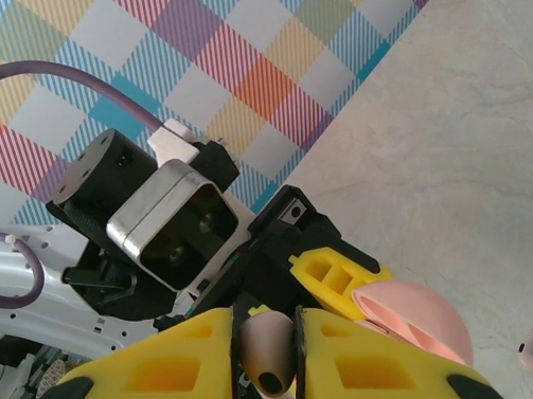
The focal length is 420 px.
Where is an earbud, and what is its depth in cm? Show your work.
Location: (531, 361)
Endpoints: (528, 334), (532, 372)
Size in the image = √((532 − 528)² + (372 − 334)²) = 38 px
Actual size ≈ 2.8 cm
Distance = focal length × actual size ÷ size in the image = 420 × 2.8 ÷ 38 = 30.9 cm
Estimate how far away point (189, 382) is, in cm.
6.9
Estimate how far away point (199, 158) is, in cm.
17.8
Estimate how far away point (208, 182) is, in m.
0.160
